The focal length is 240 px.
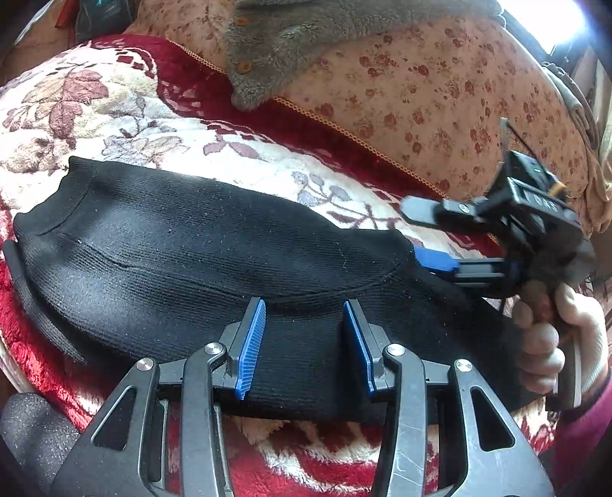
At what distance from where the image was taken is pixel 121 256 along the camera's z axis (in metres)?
0.109

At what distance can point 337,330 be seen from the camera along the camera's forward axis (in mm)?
126

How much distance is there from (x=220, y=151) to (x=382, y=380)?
10.72 inches

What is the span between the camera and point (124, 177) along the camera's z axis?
5.27 inches

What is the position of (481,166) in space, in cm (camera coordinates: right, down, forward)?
(37.0, -17.3, 36.2)

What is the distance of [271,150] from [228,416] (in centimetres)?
29.5

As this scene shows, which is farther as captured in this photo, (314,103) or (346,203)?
(314,103)

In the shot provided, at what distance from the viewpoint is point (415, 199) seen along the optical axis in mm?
128

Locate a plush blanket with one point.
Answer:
(95, 103)

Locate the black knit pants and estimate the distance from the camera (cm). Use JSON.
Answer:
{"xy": [214, 260], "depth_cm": 12.7}

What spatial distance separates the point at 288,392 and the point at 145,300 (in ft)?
0.283

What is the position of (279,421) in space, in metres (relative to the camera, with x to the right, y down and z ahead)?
(-0.014, 0.098, 0.108)

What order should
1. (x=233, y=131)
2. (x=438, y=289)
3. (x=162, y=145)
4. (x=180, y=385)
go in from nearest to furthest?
(x=180, y=385), (x=438, y=289), (x=162, y=145), (x=233, y=131)

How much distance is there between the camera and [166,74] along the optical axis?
0.278 m

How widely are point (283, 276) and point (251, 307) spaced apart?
0.030 metres

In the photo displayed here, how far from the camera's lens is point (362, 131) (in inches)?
14.32

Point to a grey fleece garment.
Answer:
(290, 41)

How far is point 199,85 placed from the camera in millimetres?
318

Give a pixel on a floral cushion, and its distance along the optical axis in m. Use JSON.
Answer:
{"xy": [439, 88], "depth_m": 0.318}

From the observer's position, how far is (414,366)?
67mm

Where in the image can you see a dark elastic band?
[34, 306]

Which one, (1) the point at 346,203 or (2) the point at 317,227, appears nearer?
(2) the point at 317,227
